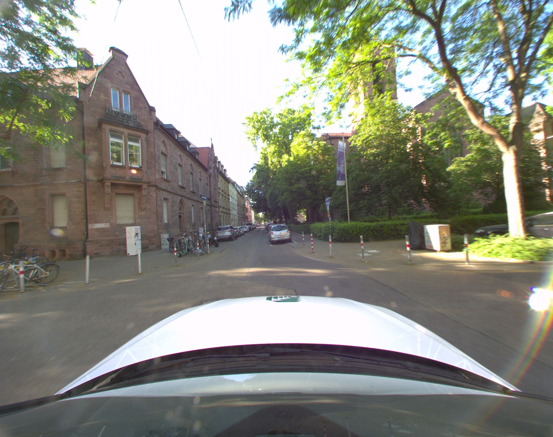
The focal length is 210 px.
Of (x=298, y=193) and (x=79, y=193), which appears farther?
(x=298, y=193)

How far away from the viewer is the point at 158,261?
10.4 m

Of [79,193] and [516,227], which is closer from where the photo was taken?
[516,227]

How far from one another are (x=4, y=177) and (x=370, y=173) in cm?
2486

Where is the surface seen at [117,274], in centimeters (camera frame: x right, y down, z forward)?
(-636, 220, 809)

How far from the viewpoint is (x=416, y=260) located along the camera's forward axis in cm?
732

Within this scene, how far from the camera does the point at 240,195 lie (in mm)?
72133

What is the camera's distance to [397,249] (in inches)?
375

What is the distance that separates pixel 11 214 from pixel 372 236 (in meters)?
22.5

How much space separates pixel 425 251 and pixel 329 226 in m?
5.70

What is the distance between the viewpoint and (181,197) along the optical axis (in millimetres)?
19898

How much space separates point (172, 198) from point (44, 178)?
737 centimetres

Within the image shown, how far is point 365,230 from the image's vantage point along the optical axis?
12.6 metres

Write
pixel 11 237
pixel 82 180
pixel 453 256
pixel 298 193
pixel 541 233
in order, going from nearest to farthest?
pixel 453 256, pixel 541 233, pixel 82 180, pixel 11 237, pixel 298 193

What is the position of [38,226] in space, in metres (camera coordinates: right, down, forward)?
(-14.62, 0.54, 12.49)

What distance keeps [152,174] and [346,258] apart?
14.1 m

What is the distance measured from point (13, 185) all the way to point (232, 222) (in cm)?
3705

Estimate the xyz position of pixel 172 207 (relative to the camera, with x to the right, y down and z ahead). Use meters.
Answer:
(-9.39, -0.87, 17.97)

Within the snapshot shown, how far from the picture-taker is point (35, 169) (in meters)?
12.5

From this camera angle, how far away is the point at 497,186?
60.5 feet

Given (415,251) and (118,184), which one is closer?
(415,251)

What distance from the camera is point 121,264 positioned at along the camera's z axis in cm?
1004

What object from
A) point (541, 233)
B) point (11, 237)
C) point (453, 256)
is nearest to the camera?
point (453, 256)
